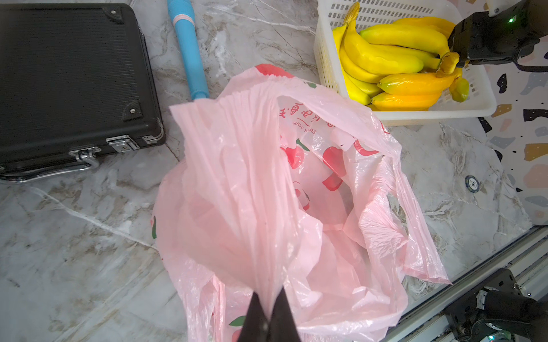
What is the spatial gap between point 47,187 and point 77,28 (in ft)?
0.698

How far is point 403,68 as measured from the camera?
0.355m

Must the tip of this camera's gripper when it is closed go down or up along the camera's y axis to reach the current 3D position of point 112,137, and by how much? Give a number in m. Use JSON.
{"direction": "up", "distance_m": 0.100}

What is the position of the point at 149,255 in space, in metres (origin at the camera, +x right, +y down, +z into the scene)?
(-0.177, 0.106, 0.281)

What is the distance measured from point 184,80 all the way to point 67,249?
11.71 inches

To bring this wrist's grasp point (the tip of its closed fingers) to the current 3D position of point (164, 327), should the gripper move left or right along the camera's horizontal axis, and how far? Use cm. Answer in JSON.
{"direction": "left", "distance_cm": 14.8}

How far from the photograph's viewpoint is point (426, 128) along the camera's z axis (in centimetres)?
46.9

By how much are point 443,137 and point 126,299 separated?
27.89 inches

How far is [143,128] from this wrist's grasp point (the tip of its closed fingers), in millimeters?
264

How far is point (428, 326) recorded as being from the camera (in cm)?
35.9

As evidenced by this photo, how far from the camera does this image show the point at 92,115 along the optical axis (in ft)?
0.809

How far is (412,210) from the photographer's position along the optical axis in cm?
22.0

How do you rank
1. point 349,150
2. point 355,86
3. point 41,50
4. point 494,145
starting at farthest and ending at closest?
point 494,145
point 355,86
point 41,50
point 349,150

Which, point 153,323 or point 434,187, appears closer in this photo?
point 153,323

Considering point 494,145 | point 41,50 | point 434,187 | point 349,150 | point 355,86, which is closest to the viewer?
point 349,150

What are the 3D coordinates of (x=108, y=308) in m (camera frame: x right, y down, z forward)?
(-0.219, 0.164, 0.258)

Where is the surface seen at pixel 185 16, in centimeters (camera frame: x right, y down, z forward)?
(-15.1, -26.6, 33.8)

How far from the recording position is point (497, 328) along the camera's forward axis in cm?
37.1

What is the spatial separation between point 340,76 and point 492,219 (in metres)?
0.503

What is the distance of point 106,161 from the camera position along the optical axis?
0.961 feet

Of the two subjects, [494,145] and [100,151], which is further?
[494,145]

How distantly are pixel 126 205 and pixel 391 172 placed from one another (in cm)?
36.1

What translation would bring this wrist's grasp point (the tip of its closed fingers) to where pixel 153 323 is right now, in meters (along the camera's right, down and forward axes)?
(-0.162, 0.138, 0.170)

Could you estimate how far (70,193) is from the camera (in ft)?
0.901

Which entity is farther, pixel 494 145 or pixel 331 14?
pixel 494 145

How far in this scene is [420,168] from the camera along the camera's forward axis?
43.7 cm

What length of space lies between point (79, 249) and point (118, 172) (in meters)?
0.108
